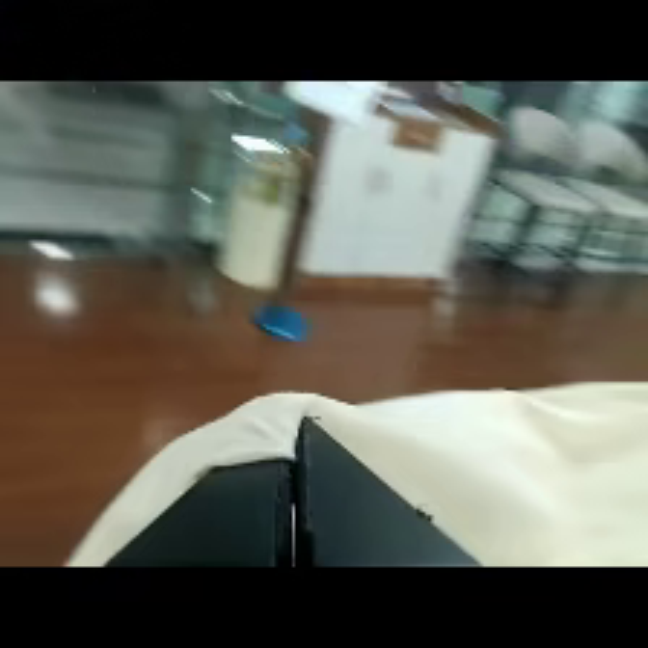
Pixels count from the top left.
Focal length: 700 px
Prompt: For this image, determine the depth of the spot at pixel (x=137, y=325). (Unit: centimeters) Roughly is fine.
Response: 131 cm

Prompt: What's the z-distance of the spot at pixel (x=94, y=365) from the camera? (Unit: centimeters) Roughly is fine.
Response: 118 cm

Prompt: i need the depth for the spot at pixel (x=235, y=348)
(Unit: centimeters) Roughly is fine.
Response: 133 cm

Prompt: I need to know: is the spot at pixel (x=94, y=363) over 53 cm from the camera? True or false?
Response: True

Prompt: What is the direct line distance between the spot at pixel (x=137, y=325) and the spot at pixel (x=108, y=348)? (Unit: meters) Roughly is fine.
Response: 0.10 m

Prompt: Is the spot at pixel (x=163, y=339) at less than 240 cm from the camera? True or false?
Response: True

